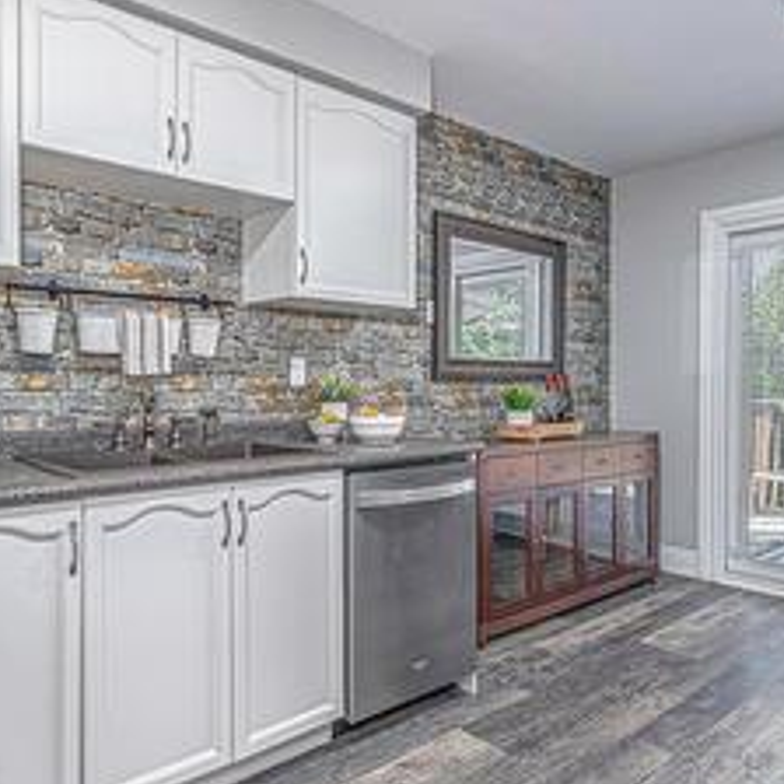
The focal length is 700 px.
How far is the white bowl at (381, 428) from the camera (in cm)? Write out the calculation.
Opposite edges: (349, 426), (406, 424)
Actual size ≈ 22.0 cm
Apparent size = √((406 − 349)² + (426 − 424)²) = 57 px
Distance = focal length × actual size / apparent size = 700 × 22.0 / 57 = 270.2 cm
